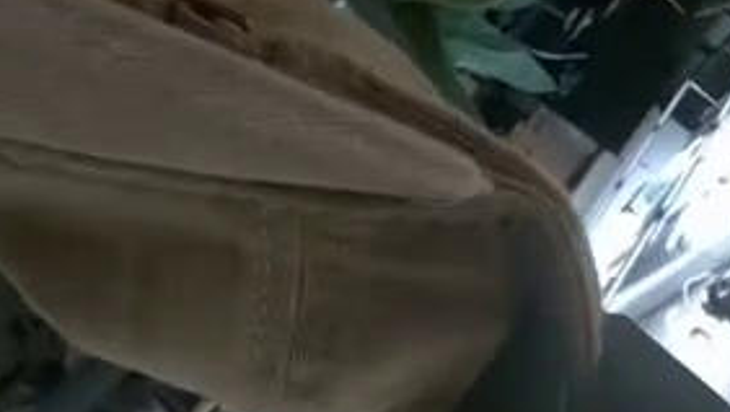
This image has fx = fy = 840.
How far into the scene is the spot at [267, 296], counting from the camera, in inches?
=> 5.2 in
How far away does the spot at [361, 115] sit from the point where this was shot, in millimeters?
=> 112 mm
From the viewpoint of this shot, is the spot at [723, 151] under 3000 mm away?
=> no
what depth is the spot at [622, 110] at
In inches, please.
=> 201.6 in
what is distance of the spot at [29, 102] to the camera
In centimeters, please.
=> 12.2 cm
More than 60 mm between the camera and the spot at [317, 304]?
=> yes
